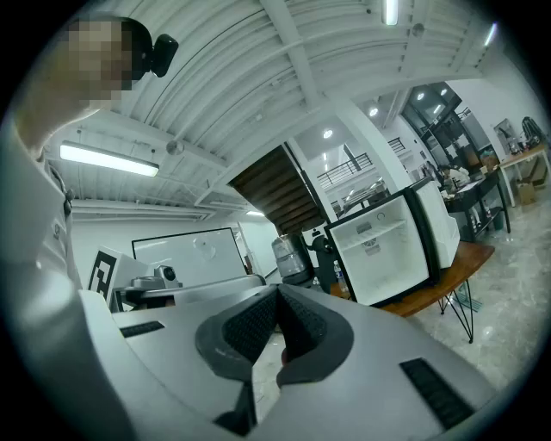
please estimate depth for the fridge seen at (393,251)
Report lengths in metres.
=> 0.598
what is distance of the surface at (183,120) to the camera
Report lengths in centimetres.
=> 106.8
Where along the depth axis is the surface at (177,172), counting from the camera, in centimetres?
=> 179.1
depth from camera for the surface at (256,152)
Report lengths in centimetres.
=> 184.4
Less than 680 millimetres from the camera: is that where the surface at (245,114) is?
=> no
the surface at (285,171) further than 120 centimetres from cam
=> yes
